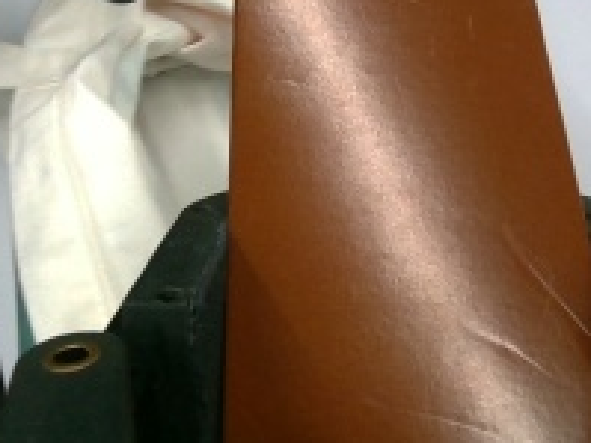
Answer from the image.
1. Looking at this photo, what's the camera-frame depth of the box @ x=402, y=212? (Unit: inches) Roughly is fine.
It's 3 in away.
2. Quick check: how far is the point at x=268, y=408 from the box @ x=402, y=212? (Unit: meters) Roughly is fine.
Looks like 0.03 m.
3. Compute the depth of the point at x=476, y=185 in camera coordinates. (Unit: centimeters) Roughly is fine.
It's 9 cm away.
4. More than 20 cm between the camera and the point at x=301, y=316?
no
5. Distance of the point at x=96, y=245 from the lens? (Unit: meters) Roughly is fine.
Maybe 0.25 m.
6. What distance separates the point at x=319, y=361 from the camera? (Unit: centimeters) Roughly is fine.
It's roughly 8 cm from the lens.
